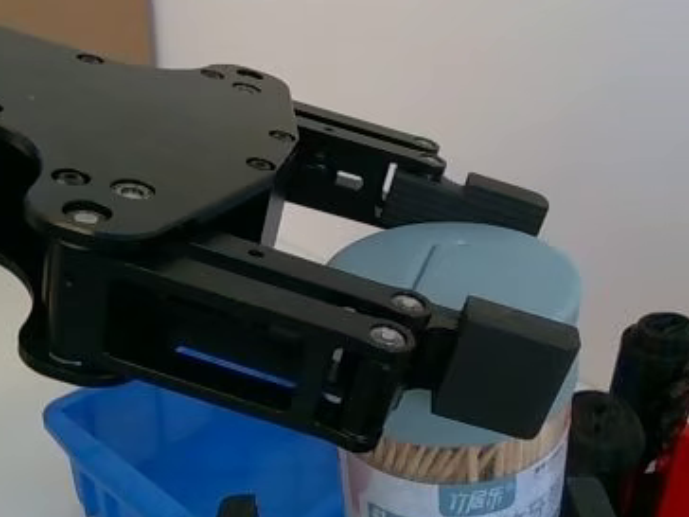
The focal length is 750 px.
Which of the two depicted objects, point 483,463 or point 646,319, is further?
point 646,319

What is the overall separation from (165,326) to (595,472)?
20.1 centimetres

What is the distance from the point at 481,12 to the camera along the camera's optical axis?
0.548 metres

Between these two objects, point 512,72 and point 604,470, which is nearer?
point 604,470

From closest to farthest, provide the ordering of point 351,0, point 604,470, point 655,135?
point 604,470 < point 655,135 < point 351,0

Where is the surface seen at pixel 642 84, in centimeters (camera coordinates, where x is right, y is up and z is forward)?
(19.6, 11.5, 48.0)

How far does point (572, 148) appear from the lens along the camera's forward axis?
1.739ft

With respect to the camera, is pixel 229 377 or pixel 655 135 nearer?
pixel 229 377

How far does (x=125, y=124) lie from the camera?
0.469ft

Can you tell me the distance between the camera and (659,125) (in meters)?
0.481

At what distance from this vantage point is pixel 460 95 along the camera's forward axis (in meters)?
0.583

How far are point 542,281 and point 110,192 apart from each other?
75mm

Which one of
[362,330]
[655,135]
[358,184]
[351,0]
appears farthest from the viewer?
[351,0]

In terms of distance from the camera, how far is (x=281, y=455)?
0.499 metres

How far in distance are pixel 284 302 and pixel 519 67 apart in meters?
0.471

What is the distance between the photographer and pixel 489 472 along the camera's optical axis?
13.0 centimetres

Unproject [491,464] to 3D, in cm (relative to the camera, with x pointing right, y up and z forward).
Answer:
(2.6, -3.6, 12.9)

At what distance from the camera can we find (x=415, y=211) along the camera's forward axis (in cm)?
16.9

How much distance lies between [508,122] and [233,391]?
1.569ft

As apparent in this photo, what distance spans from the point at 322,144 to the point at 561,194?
1.355 ft

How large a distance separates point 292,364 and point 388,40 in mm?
535

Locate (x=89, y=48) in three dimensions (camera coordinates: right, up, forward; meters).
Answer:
(-0.259, 0.215, 0.786)

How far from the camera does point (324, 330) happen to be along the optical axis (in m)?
0.113
